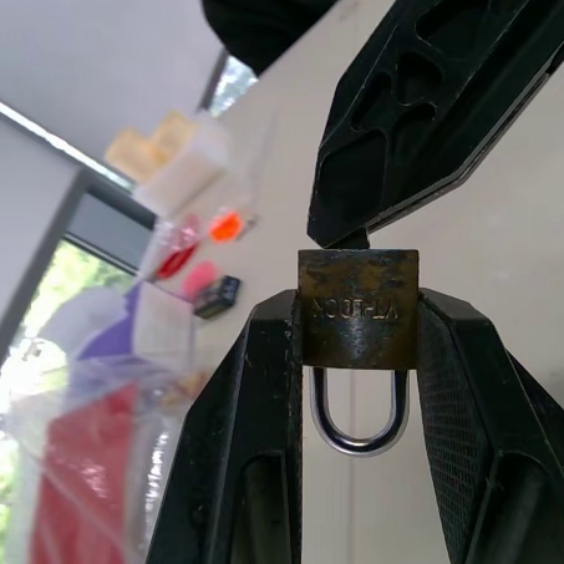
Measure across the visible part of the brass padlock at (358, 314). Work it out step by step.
Physical size ~ 2.2 cm
Edges: (358, 250), (358, 369)
Size in the image = 369 - 250 = 119 px
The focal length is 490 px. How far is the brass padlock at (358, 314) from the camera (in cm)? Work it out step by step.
Distance from the camera = focal length * physical size / size in the image = 490 * 2.2 / 119 = 9.1 cm
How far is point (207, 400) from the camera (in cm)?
6.8
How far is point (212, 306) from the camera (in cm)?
40.0
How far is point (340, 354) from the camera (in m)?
0.093
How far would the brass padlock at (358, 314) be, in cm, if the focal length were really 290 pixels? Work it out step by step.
Distance from the camera = focal length * physical size / size in the image = 290 * 2.2 / 119 = 5.4 cm
